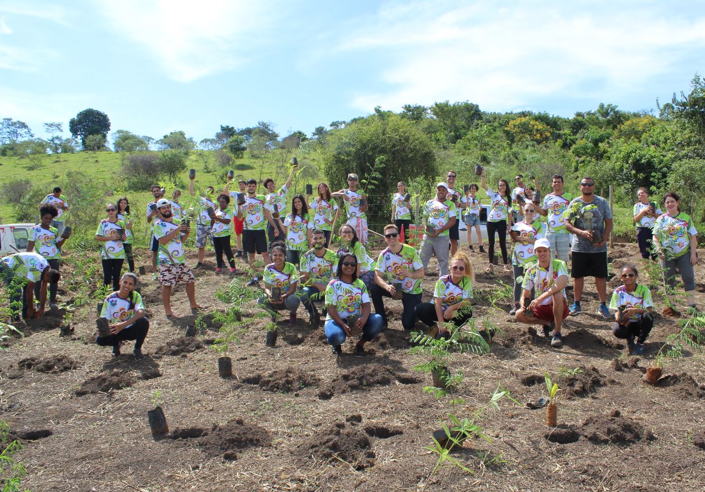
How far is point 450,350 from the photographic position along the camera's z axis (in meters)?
5.84

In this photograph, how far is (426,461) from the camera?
3662 mm

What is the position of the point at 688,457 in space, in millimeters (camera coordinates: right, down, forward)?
(2280, 1435, 3615)

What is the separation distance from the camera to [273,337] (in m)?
6.23

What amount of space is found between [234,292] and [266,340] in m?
0.69

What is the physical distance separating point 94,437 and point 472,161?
75.2 ft

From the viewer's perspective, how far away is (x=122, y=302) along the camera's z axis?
5918 millimetres

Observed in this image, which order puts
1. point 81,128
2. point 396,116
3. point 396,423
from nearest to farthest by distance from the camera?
point 396,423 < point 396,116 < point 81,128

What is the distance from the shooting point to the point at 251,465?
12.2ft

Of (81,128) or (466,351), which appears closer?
(466,351)

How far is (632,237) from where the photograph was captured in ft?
43.2

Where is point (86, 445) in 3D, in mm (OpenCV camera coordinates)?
(-2059, 1547, 4129)

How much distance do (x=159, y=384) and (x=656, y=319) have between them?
5913 mm

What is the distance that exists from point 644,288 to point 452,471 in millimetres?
3244

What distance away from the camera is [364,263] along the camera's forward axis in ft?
22.1

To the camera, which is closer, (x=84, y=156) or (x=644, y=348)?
(x=644, y=348)

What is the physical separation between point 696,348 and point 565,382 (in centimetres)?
124

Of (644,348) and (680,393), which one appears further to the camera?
(644,348)

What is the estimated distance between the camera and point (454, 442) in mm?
3705

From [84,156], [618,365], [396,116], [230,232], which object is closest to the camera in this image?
[618,365]

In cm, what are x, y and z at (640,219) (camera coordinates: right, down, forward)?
(488, -45, 902)

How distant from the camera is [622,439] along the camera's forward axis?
12.5 ft

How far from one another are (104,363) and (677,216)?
7175 millimetres
